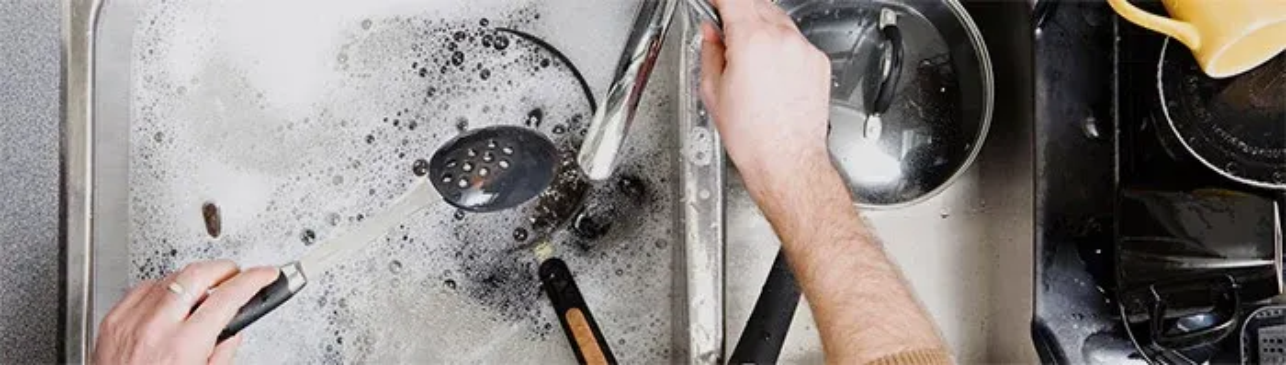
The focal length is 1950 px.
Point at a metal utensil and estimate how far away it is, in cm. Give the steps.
Position in the image: (447, 178)
Edge pixels: (219, 336), (546, 138)
Apparent size = √((546 − 219)² + (336 − 138)²) = 382 px
True size ≈ 31.6 cm
Distance from the camera = focal length × true size ÷ apparent size = 1950 × 31.6 ÷ 382 = 161.3 cm
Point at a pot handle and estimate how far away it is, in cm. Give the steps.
Position in the image: (888, 63)
Edge pixels: (882, 112), (893, 13)
Apparent size = √((893 − 882)² + (112 − 13)²) = 100 px
True size ≈ 8.0 cm
Distance from the camera = focal length × true size ÷ apparent size = 1950 × 8.0 ÷ 100 = 156.0 cm
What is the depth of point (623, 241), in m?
1.69
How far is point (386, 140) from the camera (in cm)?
169.5
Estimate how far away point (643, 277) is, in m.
1.70
